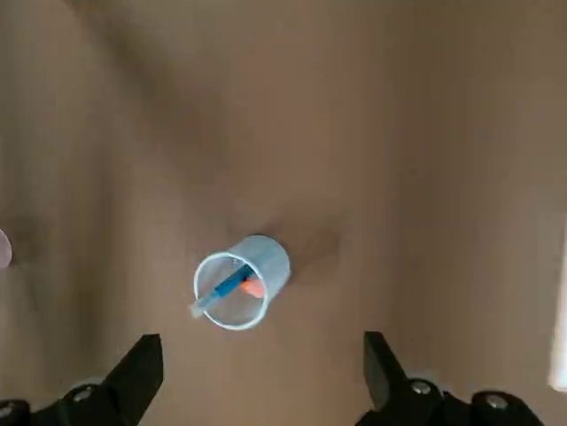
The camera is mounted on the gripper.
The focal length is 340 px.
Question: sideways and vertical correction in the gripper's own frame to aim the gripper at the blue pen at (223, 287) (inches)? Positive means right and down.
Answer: [-2.5, 2.2]

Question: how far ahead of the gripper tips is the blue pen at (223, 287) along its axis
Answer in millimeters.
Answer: 233

